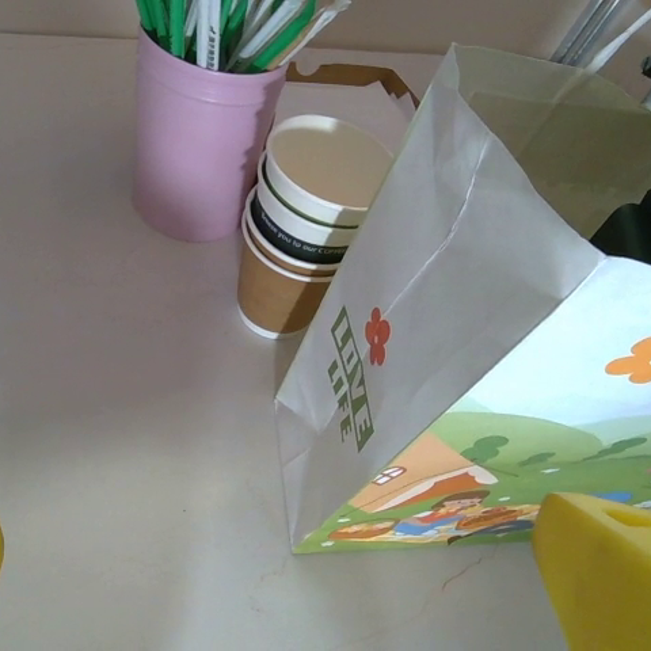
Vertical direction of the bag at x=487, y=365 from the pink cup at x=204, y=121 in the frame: down
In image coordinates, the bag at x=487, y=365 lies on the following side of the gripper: right.
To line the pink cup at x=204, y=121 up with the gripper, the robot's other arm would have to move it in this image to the right.
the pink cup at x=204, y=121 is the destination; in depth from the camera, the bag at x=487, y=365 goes farther
